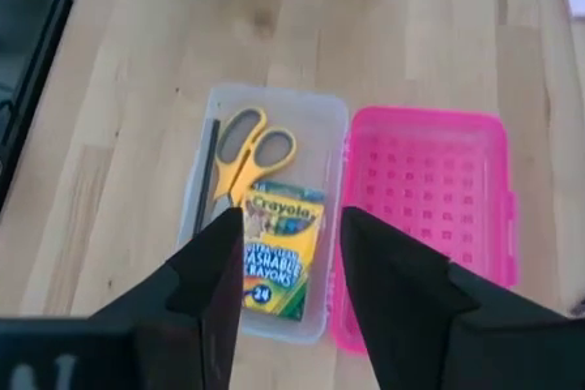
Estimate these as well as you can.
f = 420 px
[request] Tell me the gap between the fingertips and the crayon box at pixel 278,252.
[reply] 25.2 cm
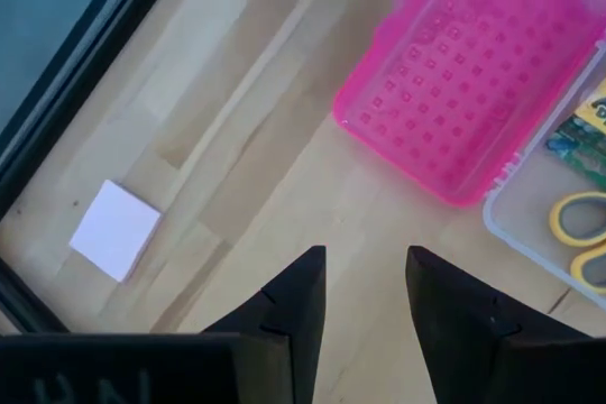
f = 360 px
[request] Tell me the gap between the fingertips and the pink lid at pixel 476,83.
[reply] 25.1 cm
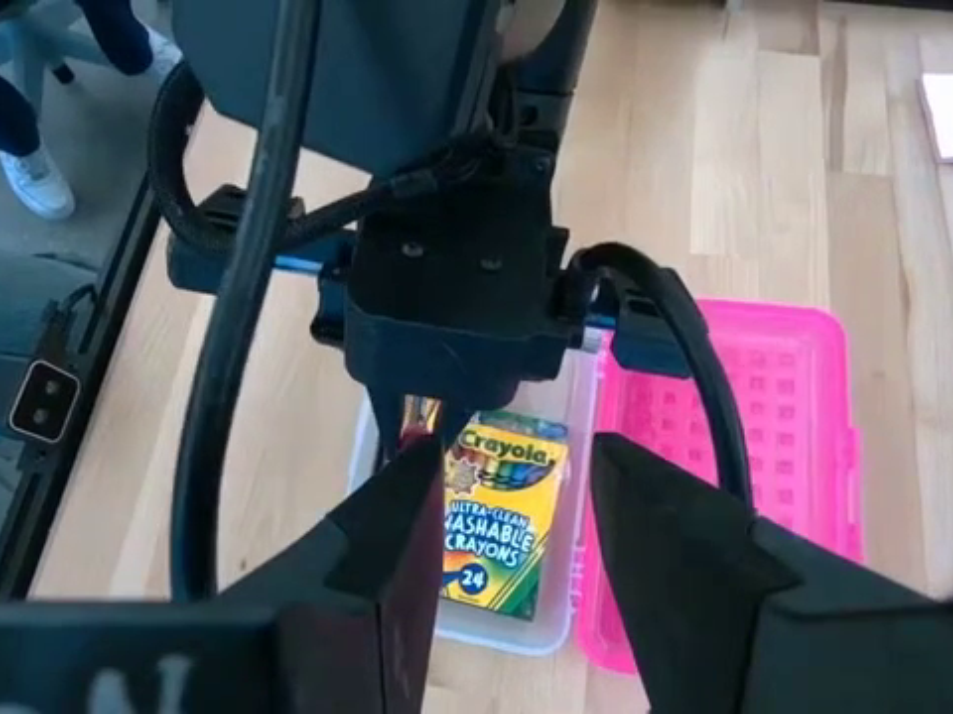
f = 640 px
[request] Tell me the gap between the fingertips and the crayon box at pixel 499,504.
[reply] 25.5 cm
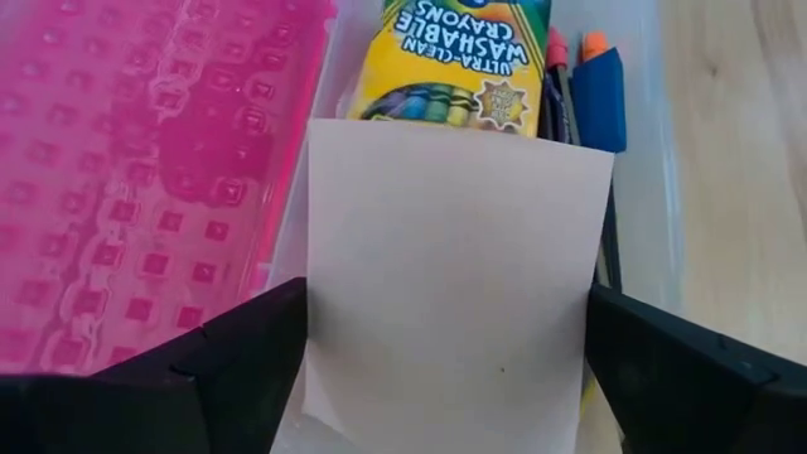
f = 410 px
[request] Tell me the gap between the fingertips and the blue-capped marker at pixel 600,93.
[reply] 12.7 cm
